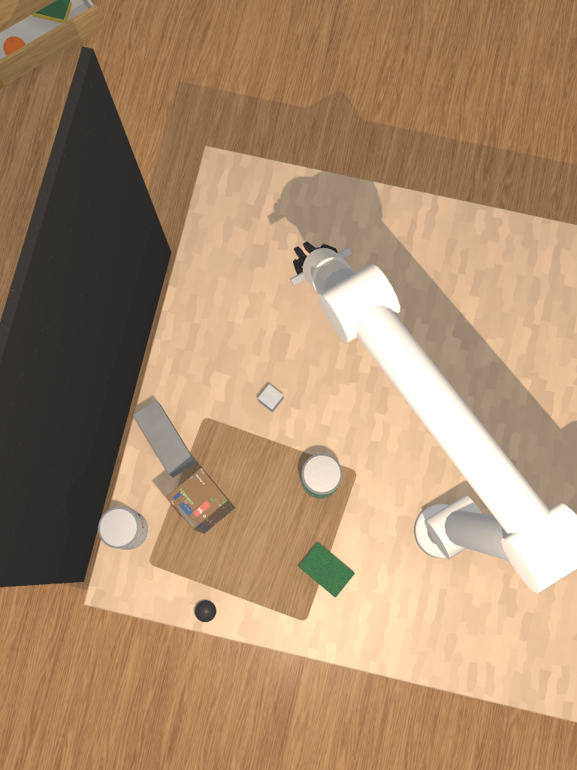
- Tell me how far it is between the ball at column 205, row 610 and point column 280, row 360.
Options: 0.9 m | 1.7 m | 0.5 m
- 0.5 m
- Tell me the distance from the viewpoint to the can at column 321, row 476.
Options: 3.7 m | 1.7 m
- 1.7 m
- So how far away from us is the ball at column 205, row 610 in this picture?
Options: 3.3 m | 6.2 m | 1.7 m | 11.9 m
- 1.7 m
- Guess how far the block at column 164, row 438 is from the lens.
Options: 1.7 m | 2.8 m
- 1.7 m
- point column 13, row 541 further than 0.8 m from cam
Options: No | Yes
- Yes
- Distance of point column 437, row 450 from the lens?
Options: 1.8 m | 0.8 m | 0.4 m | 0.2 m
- 1.8 m
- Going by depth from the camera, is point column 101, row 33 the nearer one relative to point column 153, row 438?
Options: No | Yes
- No
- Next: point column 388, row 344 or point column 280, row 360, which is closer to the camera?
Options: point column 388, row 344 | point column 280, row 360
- point column 388, row 344
